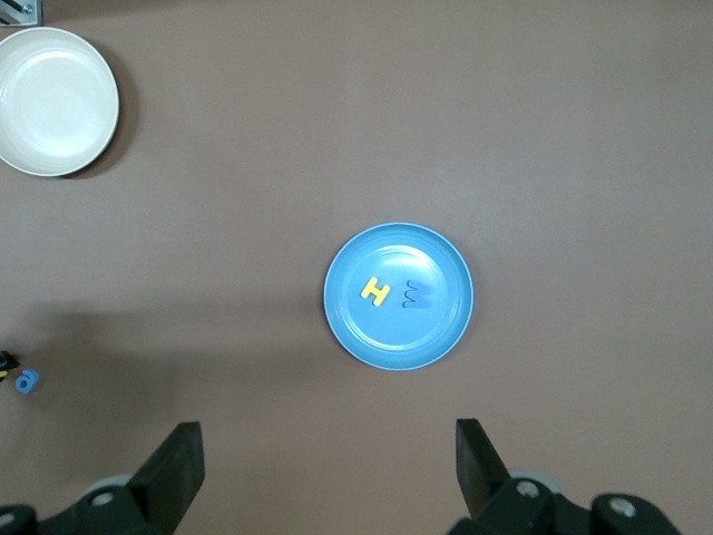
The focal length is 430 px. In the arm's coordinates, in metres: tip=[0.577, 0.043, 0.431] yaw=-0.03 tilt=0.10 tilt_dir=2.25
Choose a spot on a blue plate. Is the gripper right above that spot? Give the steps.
Blue plate: pixel (399, 295)
Going straight down, the gripper lands at: (369, 300)
Offset right in the picture ≈ 0.041 m
Offset up in the picture ≈ 0.006 m
Picture right, in the arm's axes = (cos(yaw), sin(yaw)) = (cos(-0.03), sin(-0.03)) = (1.000, -0.030)
Picture up, in the arm's axes = (-sin(yaw), cos(yaw)) = (0.030, 1.000)
Move = offset right × picture right + offset up × picture up = 0.041 × (1.000, -0.030) + 0.006 × (0.030, 1.000) = (0.041, 0.005) m
New position = tip + move = (0.577, 0.043) + (0.041, 0.005) = (0.618, 0.048) m
Length of the move = √(0.041² + 0.005²) = 0.041 m
Lined up (within 0.02 m)? 0.041 ≥ 0.02, so no
